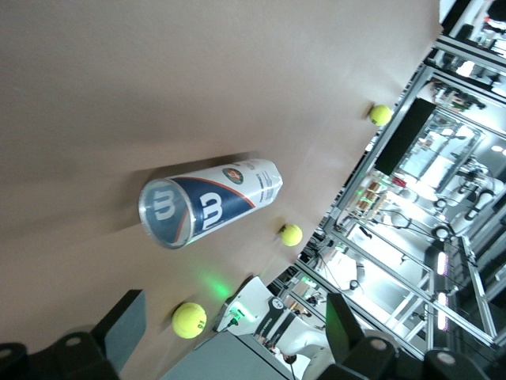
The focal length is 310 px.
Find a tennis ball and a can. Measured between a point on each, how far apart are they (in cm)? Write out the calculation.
Tennis ball: pixel (188, 317), depth ~ 58.7 cm
Can: pixel (183, 207), depth ~ 30.0 cm
Difference in the image plane ~ 23.1 cm
Depth difference = 58.7 - 30.0 = 28.7 cm
Distance = sqrt(difference in the image plane**2 + depth difference**2) = sqrt(23.1**2 + 28.7**2) = 36.8 cm
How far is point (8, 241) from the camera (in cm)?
23.0
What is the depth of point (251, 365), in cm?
95.0
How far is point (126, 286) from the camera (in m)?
0.402
